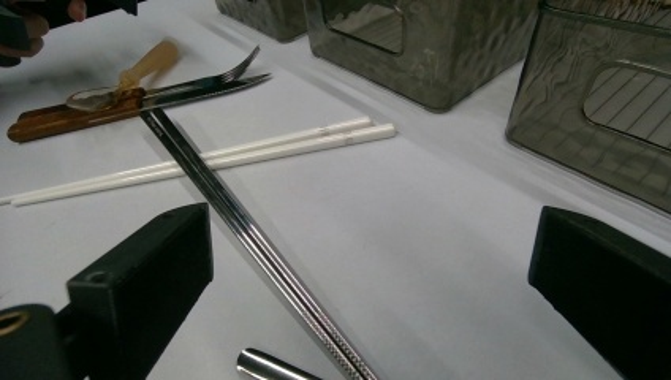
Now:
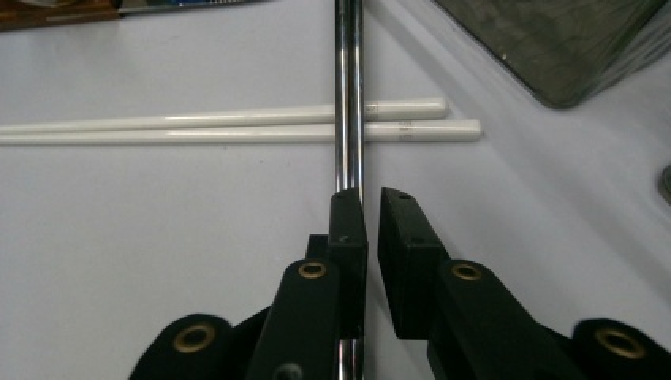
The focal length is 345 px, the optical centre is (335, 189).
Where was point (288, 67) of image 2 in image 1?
[265, 121]
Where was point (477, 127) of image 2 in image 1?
[391, 126]
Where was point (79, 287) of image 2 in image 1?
hidden
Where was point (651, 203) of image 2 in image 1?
[504, 147]
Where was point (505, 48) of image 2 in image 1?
[400, 85]
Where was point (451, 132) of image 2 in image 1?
[377, 133]
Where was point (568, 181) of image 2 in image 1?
[454, 145]
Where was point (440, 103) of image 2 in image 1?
[367, 119]
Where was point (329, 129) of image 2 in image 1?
[296, 144]
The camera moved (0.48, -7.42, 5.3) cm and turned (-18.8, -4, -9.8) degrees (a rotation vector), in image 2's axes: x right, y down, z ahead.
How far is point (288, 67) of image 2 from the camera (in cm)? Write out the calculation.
Match in image 1: (265, 121)
Lens distortion: small
With the camera's turn undone = (265, 121) rotated by (18.8, 4, 9.8) degrees = (307, -19)
Shift in y = -19 - 67 = -86 px
Pixels from centre = -19 - 189 = -208 px
Depth = (focal length × move down - pixels from centre × move ahead) / shift = (345 × (-7.42) - (-208) × 5.3) / (-86) = (-2559.9 - (-1102.4)) / (-86) = -1457.5 / (-86) = 16.9 cm
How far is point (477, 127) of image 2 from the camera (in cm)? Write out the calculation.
Match in image 1: (391, 126)
Lens distortion: small
With the camera's turn undone = (391, 126) rotated by (18.8, 4, 9.8) degrees = (447, 10)
Shift in y = 10 - 127 = -117 px
Pixels from centre = 10 - 189 = -179 px
Depth = (focal length × move down - pixels from centre × move ahead) / shift = (345 × (-7.42) - (-179) × 5.3) / (-117) = (-2559.9 - (-948.7)) / (-117) = -1611.2 / (-117) = 13.8 cm
